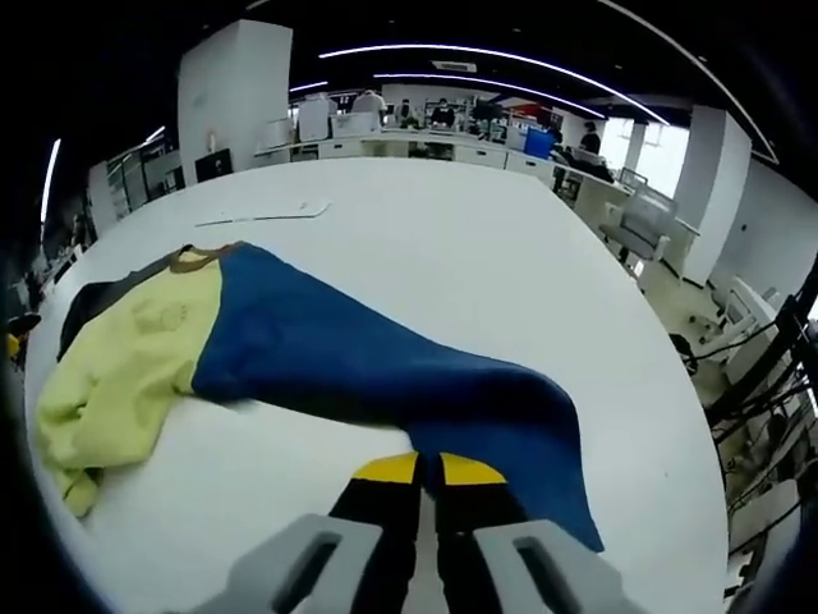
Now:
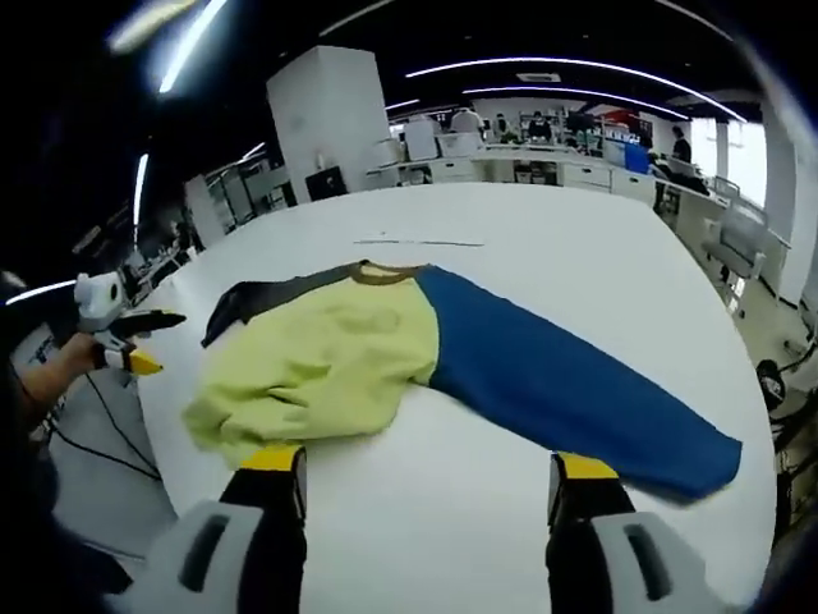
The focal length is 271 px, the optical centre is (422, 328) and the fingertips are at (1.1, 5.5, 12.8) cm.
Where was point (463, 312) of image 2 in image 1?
[253, 295]
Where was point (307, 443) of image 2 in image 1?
[100, 471]
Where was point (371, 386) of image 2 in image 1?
[133, 402]
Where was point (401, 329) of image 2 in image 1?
[184, 324]
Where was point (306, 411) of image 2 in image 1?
[80, 437]
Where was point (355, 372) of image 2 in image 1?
[120, 385]
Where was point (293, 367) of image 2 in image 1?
[94, 381]
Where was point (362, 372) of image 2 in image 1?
[127, 385]
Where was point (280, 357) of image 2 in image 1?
[87, 370]
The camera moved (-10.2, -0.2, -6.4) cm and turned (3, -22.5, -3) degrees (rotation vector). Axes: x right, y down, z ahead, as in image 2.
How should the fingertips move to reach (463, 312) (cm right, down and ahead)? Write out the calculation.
Match in image 1: (253, 295)
Lens distortion: too large to triangulate
Depth by eye: about 29.5 cm
Right of the camera = (x - centre x) * depth / focal length = (463 - 422) * 29.5 / 271 = 4.5 cm
Down from the camera = (y - centre y) * depth / focal length = (312 - 328) * 29.5 / 271 = -1.7 cm
From the fingertips = (right, down, depth) - fingertips = (4.5, -1.7, 29.5) - (1.1, 5.5, 12.8) = (3.4, -7.2, 16.7) cm
If I closed now, would that point be between the fingertips? no
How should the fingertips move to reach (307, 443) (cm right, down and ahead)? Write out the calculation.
Match in image 1: (100, 471)
Lens distortion: too large to triangulate
Depth by eye: about 20.1 cm
Right of the camera: about -9.8 cm
Down from the camera: about 9.8 cm
From the fingertips = (right, down, depth) - fingertips = (-9.8, 9.8, 20.1) - (1.1, 5.5, 12.8) = (-10.9, 4.3, 7.3) cm
If I closed now, would that point be between the fingertips? no
